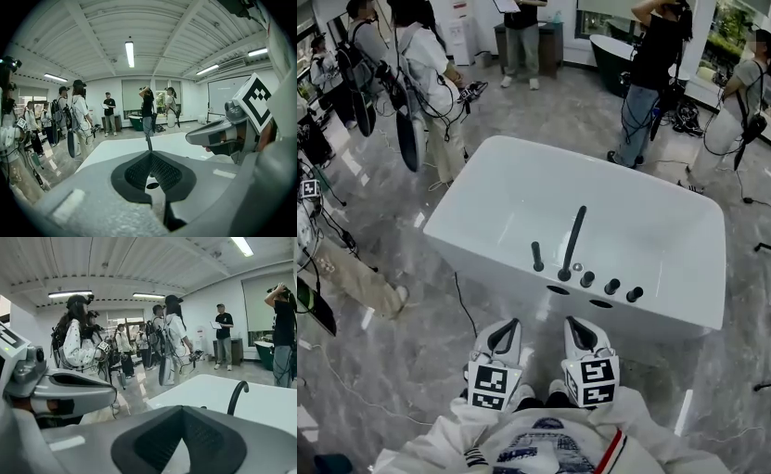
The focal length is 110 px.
how far point [269, 376] from the dark hook seen at [236, 394]
Tell me briefly. Roughly 2.31 m in a straight line.
Which of point [163, 264] or point [185, 253] is the shorter distance from the camera? Tell me briefly. Point [185, 253], by the look of it.
What is the distance between point [182, 338] and point [163, 264], measured point to point? Tell me briefly. That's roughly 2.10 m.
